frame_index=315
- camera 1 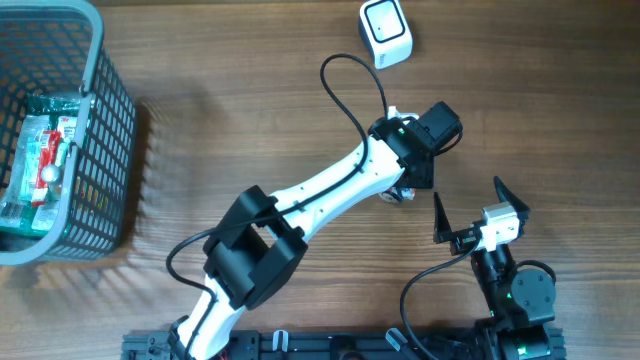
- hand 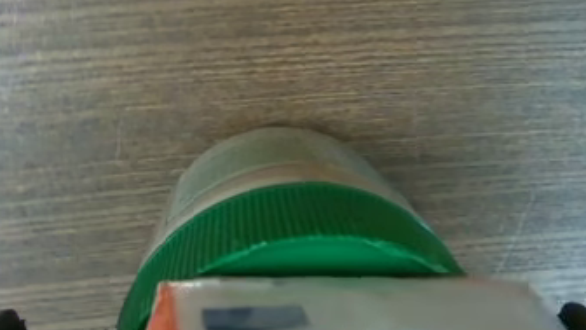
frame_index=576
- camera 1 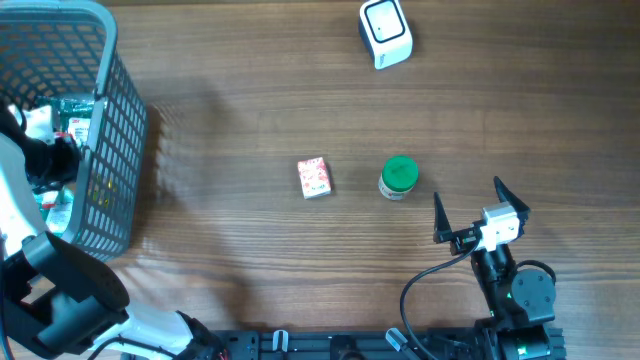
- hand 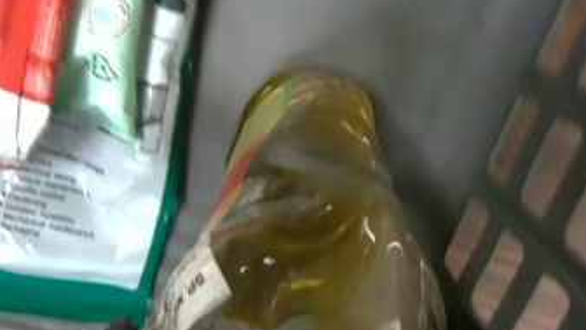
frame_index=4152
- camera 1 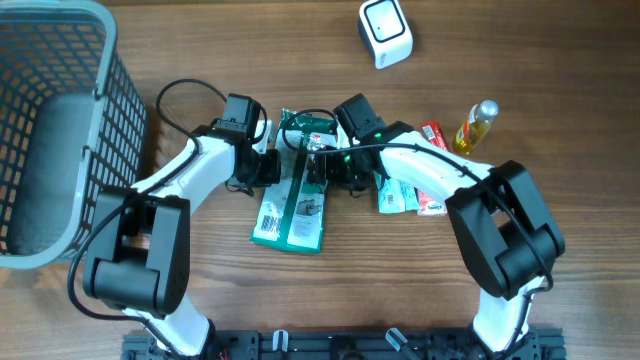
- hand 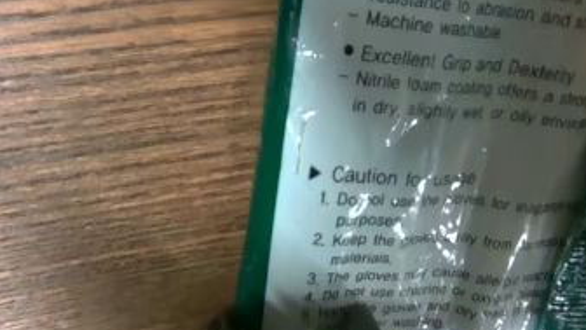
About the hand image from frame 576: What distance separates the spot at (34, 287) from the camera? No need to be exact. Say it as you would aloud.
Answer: eight inches
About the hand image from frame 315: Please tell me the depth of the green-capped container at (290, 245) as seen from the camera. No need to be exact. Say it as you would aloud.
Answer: three inches
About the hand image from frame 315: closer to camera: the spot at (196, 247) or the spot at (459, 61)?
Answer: the spot at (196, 247)
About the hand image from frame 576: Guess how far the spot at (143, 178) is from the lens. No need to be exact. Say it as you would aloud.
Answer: eight inches
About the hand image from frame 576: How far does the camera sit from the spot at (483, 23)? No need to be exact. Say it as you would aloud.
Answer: seven inches
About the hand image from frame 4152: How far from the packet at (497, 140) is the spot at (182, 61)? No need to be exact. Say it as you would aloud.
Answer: two inches
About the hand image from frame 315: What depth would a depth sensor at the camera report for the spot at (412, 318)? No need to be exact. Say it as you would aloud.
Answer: three inches
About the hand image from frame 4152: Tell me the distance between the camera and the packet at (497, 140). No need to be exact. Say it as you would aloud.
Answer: three inches
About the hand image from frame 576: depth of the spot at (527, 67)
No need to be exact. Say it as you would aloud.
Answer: seven inches
